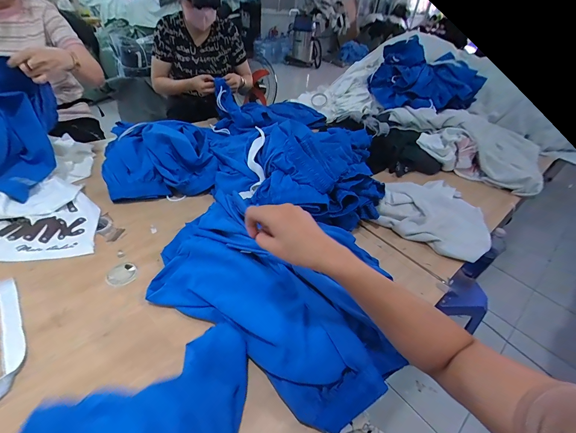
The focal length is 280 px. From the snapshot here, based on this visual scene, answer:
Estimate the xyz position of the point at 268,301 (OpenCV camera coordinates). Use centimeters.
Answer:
(-3.5, 15.7, 52.6)

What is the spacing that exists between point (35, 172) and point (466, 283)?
1445 millimetres

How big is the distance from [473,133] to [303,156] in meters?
0.705

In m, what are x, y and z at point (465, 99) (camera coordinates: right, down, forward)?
(0.704, -0.467, 1.127)

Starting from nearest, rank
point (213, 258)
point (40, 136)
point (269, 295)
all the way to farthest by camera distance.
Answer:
1. point (269, 295)
2. point (213, 258)
3. point (40, 136)

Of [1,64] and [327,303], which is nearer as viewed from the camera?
[327,303]

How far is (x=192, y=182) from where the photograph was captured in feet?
2.850

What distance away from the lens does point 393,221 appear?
32.48 inches

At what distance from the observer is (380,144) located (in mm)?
1071

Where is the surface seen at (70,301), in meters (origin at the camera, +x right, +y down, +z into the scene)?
(-0.448, 0.176, 0.584)

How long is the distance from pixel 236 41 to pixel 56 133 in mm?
807

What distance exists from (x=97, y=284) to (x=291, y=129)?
0.659 m

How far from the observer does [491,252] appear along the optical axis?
90.1cm

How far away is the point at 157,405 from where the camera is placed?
0.345 meters

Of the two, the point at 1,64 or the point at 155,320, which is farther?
the point at 1,64

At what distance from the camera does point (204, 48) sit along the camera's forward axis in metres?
1.229

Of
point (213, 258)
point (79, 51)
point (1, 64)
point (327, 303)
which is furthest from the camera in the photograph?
point (79, 51)

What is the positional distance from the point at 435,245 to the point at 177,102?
4.246 feet

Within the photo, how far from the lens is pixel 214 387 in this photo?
1.452ft

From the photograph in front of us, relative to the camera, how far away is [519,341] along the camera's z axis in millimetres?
1415

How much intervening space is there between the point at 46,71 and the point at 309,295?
0.847m

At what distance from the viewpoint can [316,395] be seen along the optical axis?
17.23 inches

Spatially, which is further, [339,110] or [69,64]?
[339,110]
